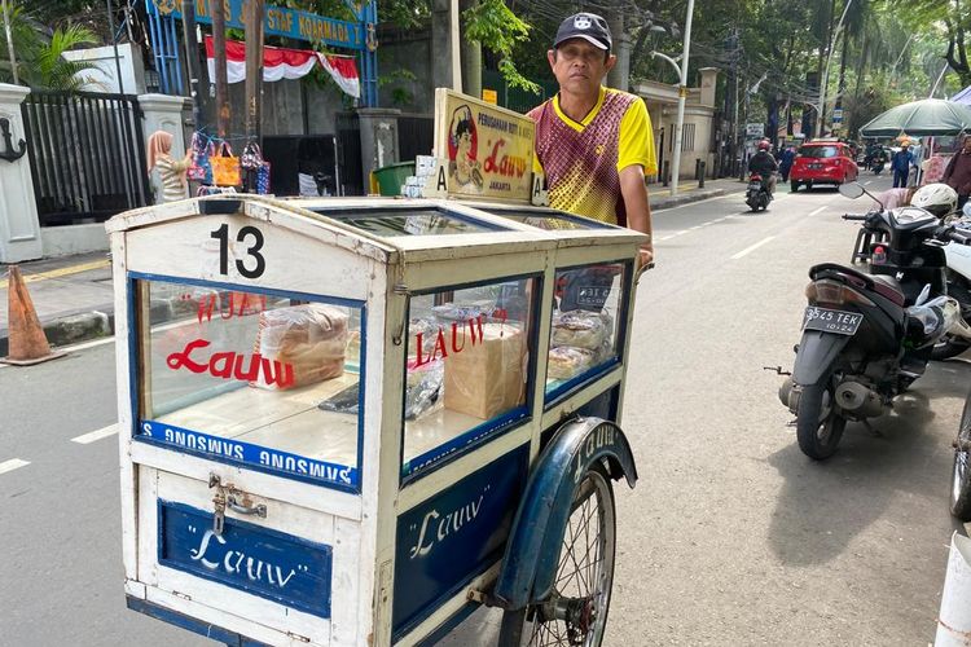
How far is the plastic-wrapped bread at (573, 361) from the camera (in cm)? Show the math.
Edge pixels: (547, 363), (593, 363)
Actual size ≈ 15.2 cm
Size in the image = 593 - 547 = 46 px
Focal length ≈ 720 px
Distance = focal length · actual size / size in the image = 720 · 15.2 / 46 = 237.9 cm
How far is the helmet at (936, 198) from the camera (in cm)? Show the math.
Edge pixels: (910, 200), (957, 200)
Actual size ≈ 39.1 cm
Size in the image = 957 - 910 = 47 px
Distance = focal length · actual size / size in the image = 720 · 39.1 / 47 = 599.0 cm
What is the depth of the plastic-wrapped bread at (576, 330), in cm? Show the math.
Edge pixels: (552, 331), (608, 331)
Actual size ≈ 19.2 cm
Size in the image = 608 - 552 = 56 px
Distance = focal length · actual size / size in the image = 720 · 19.2 / 56 = 246.9 cm
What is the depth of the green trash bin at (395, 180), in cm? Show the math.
Edge pixels: (372, 172), (414, 172)
Actual size ≈ 36.5 cm
Size in the image = 414 - 372 = 42 px
Distance = focal length · actual size / size in the image = 720 · 36.5 / 42 = 625.7 cm
